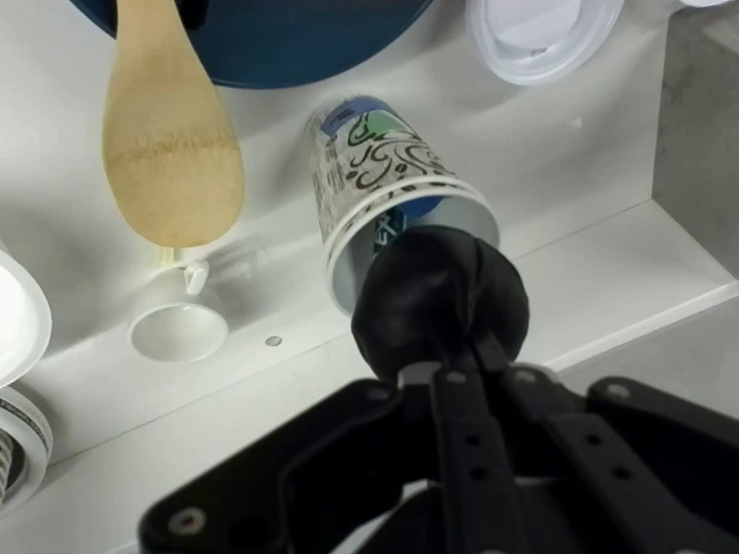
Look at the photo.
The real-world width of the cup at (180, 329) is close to 2.4 inches.
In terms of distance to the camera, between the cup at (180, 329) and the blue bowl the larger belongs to the cup.
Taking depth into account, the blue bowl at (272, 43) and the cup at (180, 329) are 8.5 inches apart.
